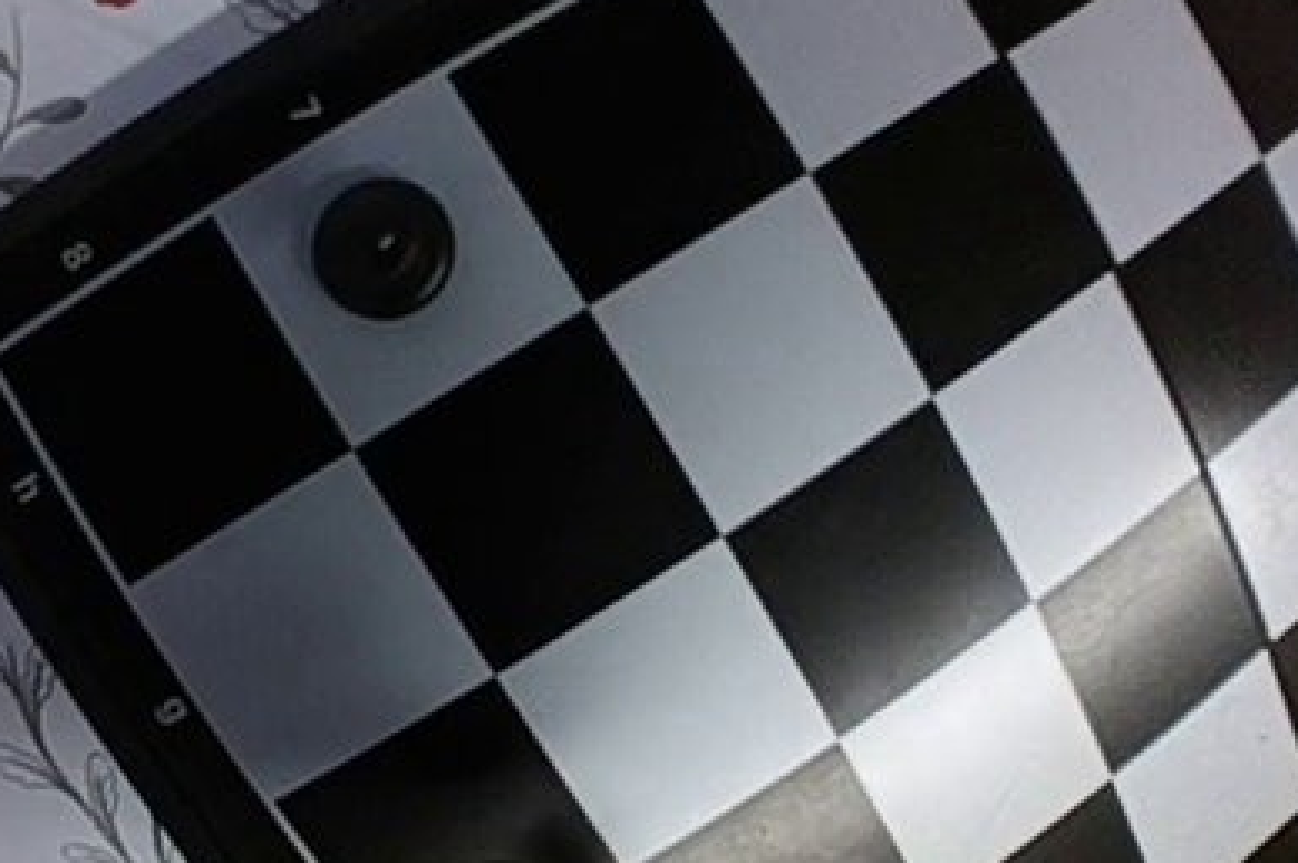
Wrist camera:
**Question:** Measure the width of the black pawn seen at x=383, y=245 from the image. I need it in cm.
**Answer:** 1.6

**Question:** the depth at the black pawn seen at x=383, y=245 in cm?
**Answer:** 12.7

